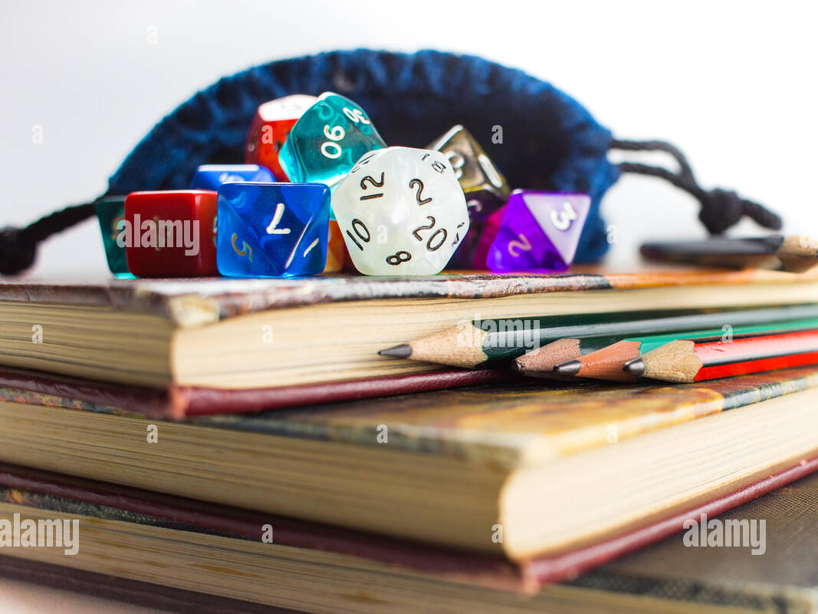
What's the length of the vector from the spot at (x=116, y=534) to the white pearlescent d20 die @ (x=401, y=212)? 6.9 centimeters
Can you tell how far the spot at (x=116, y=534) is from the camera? 22.5 centimeters
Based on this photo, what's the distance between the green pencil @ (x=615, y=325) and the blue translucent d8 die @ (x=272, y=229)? 6.0 centimeters
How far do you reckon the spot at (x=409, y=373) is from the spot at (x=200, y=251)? 4.4 centimeters
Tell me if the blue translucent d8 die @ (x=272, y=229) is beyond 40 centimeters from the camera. No
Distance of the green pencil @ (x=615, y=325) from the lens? 24.0 centimeters
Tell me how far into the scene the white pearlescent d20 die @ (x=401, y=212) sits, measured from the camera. 23.2 centimeters
